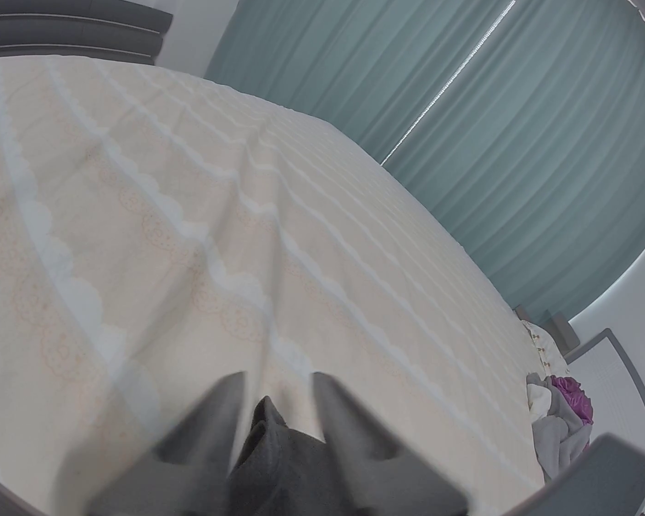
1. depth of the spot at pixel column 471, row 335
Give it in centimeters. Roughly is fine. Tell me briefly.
Roughly 37 centimeters.
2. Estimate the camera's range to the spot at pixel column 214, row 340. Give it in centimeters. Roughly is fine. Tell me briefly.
11 centimeters, roughly.
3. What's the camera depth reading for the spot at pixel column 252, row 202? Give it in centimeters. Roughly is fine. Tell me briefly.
20 centimeters or so.
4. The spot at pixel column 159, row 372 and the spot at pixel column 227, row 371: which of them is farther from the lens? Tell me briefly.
The spot at pixel column 227, row 371, it's more distant.
